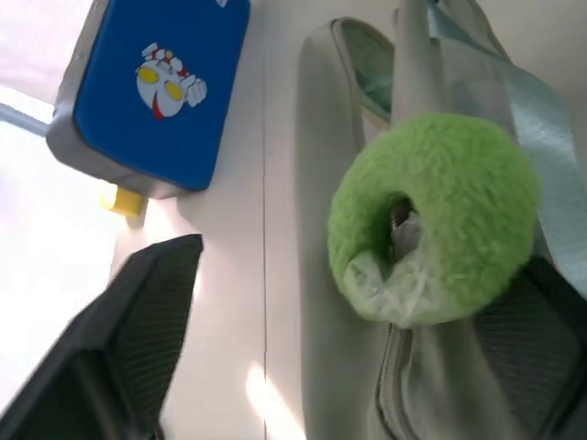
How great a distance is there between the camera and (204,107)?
0.436 metres

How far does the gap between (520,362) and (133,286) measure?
76 mm

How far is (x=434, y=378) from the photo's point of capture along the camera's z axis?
0.092 metres

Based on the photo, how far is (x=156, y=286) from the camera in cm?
7.2

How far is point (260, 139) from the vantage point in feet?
1.358

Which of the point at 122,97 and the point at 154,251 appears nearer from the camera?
the point at 154,251

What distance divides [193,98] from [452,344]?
1.332ft

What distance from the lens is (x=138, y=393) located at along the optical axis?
0.065 metres

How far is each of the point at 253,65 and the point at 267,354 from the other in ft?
1.152

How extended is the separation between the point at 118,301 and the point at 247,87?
435 mm

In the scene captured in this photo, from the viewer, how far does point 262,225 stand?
372 mm

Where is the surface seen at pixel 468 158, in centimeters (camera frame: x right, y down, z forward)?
(3.3, -1.2, 6.9)

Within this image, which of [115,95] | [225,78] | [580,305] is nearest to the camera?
[580,305]

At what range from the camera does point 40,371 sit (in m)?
0.057

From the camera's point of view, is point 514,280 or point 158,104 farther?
point 158,104

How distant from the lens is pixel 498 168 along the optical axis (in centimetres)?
6.8

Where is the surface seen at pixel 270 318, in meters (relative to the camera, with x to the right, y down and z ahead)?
(-0.021, 0.089, 0.330)
